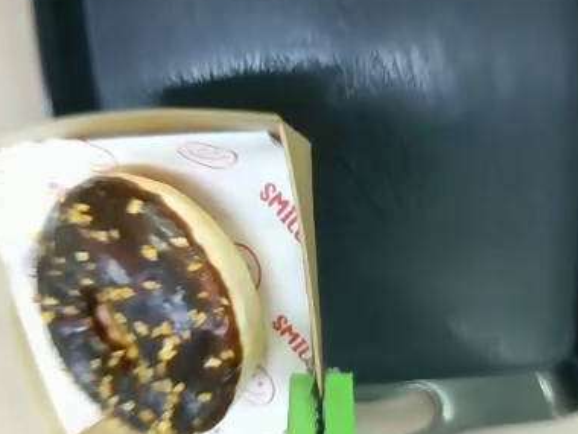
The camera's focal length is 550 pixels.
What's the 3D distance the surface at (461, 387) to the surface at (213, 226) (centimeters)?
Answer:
They're about 21.7 centimeters apart.
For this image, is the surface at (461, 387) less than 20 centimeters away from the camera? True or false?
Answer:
False.
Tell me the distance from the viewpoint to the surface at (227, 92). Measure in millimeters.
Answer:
Maybe 269 millimeters.
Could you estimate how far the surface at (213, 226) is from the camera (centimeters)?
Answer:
That's 15.0 centimeters.
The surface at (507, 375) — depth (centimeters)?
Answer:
It's about 29.8 centimeters away.
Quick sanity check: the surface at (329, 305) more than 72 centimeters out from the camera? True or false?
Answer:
False.
